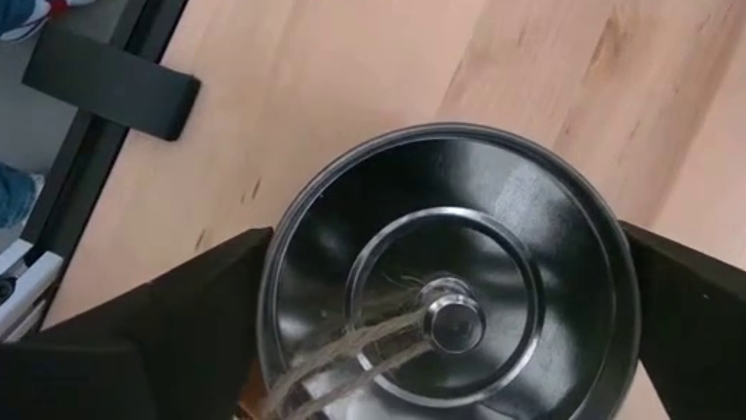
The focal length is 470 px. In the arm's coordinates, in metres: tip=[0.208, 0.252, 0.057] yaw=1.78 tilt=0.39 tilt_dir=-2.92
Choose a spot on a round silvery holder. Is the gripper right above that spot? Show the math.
Round silvery holder: pixel (446, 277)
Spot straight below the gripper: (442, 243)
Error right in the image ~ 0.000 m
Error up in the image ~ -0.005 m
Image right, in the arm's axes = (cos(yaw), sin(yaw)) = (cos(1.78), sin(1.78)) = (-0.208, 0.978)
Image up, in the arm's axes = (-sin(yaw), cos(yaw)) = (-0.978, -0.208)
Move = error right * image right + error up * image up = 0.000 * (-0.208, 0.978) + (-0.005) * (-0.978, -0.208) = (0.005, 0.001) m
Target = tip + move = (0.208, 0.252) + (0.005, 0.001) = (0.213, 0.253) m
Distance to move = sqrt(0.005**2 + 0.001**2) = 0.005 m
Lined up (within 0.02 m)? 0.005 < 0.02, so yes
